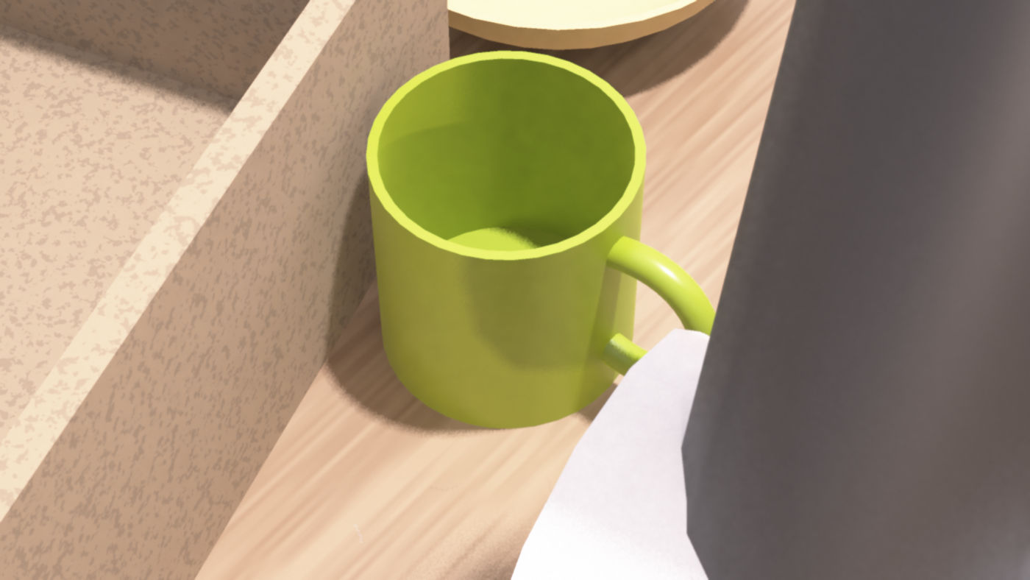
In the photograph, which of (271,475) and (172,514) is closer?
(172,514)

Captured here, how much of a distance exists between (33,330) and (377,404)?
112 millimetres

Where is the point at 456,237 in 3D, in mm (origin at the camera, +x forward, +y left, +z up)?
(663, 19, 17)

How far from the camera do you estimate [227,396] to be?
56.9 cm

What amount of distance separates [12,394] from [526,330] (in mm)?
164

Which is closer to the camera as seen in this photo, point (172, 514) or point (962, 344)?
point (962, 344)

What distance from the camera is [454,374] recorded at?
60.6 cm

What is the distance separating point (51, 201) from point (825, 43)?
1.336 ft

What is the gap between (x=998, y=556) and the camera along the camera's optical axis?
0.360 metres

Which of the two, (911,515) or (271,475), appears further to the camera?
(271,475)

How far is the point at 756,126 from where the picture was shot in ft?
2.291

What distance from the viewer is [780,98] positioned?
34.2cm

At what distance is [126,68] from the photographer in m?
0.712

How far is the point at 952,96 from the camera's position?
0.304m

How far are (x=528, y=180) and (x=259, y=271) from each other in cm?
11.7

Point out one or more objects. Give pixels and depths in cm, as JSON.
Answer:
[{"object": "mug", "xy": [513, 190], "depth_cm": 65.2}]

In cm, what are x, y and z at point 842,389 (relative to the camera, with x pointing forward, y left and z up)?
(34.2, -5.4, -1.7)

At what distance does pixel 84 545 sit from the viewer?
1.673 feet
